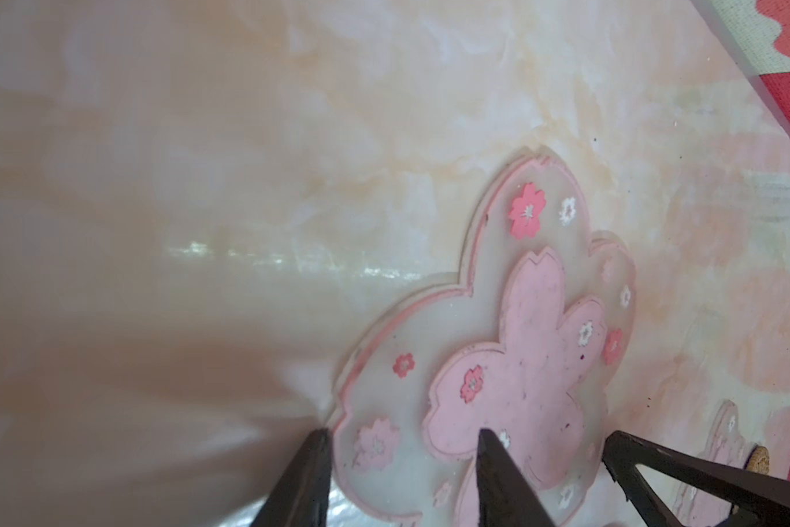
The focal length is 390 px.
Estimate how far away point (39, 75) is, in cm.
6.0
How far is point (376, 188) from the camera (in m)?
0.10
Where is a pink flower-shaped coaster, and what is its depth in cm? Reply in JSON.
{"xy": [500, 352], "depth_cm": 13.5}
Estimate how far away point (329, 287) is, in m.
0.09
